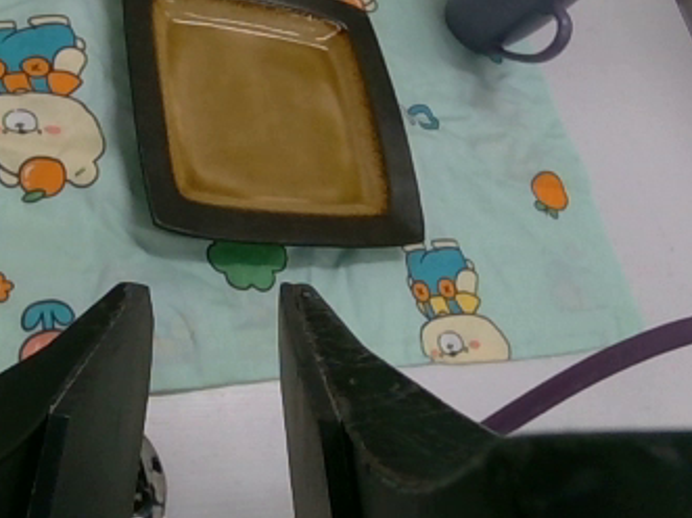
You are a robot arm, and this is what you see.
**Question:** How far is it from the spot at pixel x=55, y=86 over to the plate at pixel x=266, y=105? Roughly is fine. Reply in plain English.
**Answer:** Straight-line distance, the spot at pixel x=55, y=86 to the plate at pixel x=266, y=105: 141 mm.

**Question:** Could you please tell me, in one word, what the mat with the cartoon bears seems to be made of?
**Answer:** Fabric

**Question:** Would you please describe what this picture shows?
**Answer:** A dark-rimmed square plate with a brown center and a dark mug sit on a light green cloth printed with cartoon bears, with black gripper fingers in the foreground.

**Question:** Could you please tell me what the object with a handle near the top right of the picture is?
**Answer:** It is a dark mug.

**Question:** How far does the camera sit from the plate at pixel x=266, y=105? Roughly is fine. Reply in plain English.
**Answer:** From the viewpoint of this photo, the plate at pixel x=266, y=105 is 532 mm away.

